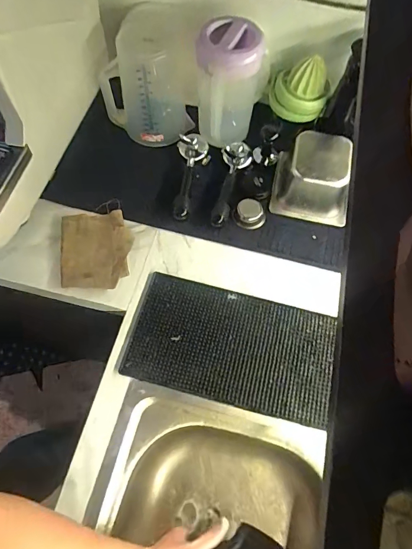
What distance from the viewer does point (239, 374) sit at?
63.3 cm

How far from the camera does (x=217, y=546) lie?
0.552 m

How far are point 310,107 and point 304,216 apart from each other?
224 millimetres

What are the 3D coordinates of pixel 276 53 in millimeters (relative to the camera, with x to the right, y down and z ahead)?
(149, -468, 781)

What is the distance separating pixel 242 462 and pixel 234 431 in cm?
10.2

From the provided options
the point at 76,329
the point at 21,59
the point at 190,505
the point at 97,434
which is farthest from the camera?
the point at 76,329

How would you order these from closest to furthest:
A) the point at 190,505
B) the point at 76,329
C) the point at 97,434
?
the point at 97,434 → the point at 190,505 → the point at 76,329

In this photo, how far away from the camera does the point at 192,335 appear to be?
2.162 feet

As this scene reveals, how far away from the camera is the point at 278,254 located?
730mm

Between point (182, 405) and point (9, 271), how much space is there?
0.406m

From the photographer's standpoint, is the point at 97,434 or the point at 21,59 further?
the point at 21,59

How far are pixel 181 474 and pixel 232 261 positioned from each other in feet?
1.332

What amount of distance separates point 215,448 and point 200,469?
0.052 m

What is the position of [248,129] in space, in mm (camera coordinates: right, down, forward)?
(99, -340, 866)

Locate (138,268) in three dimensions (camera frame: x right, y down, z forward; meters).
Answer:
(-0.129, -0.012, 0.703)

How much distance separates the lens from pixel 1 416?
4.173 ft

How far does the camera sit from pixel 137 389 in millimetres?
613

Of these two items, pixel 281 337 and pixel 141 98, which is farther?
pixel 141 98

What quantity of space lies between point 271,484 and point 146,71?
77.8 cm

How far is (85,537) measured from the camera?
17.21 inches

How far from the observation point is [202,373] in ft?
2.071

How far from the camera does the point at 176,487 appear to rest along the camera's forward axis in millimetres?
679
